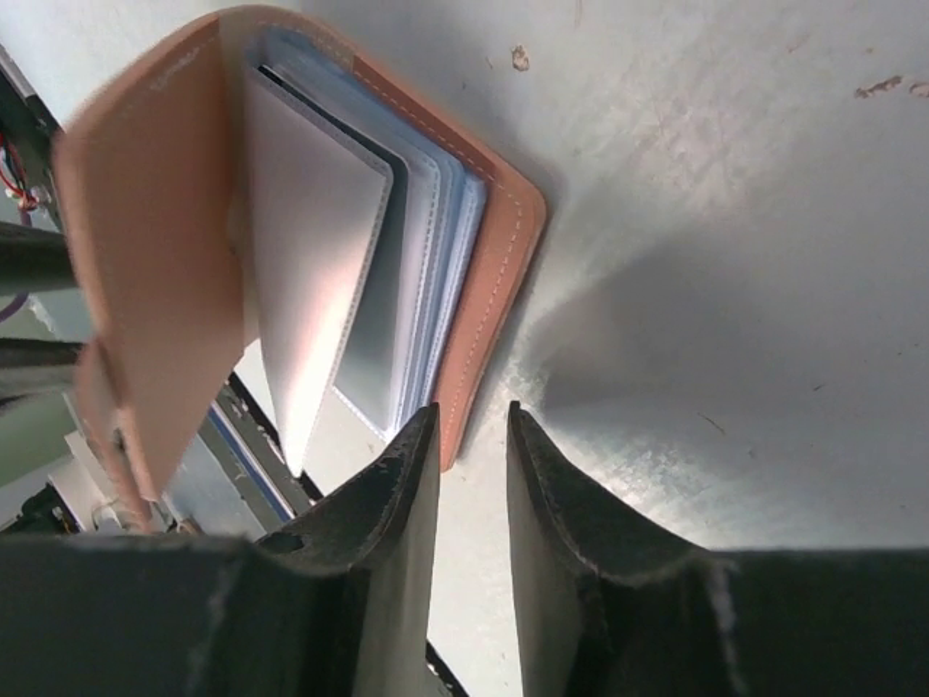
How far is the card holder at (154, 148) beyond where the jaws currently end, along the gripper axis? 0.016m
